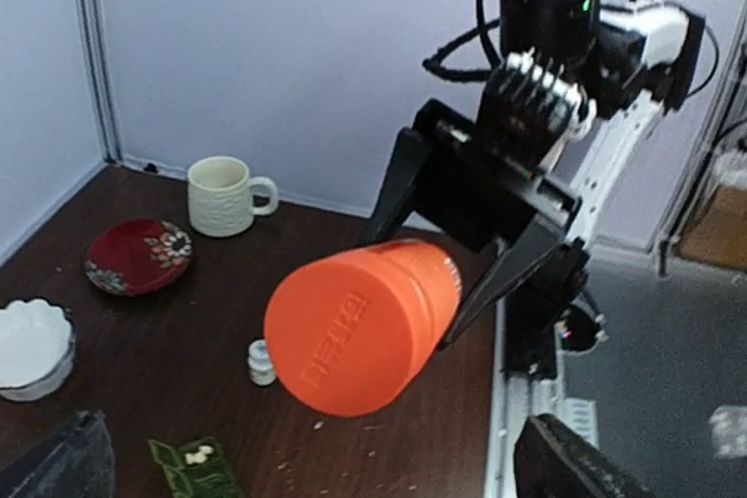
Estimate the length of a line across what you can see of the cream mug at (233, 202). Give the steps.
True size: about 11.6 cm
Endpoints: (233, 157), (233, 234)
Size in the image = 234 - 157 = 77 px
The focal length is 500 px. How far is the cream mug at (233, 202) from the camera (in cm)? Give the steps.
Depth = focal length * true size / size in the image = 500 * 11.6 / 77 = 75.3 cm
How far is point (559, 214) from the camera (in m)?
0.23
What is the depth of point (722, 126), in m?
0.55
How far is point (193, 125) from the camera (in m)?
0.87
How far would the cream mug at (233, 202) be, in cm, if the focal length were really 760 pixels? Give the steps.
Depth = focal length * true size / size in the image = 760 * 11.6 / 77 = 114.5 cm
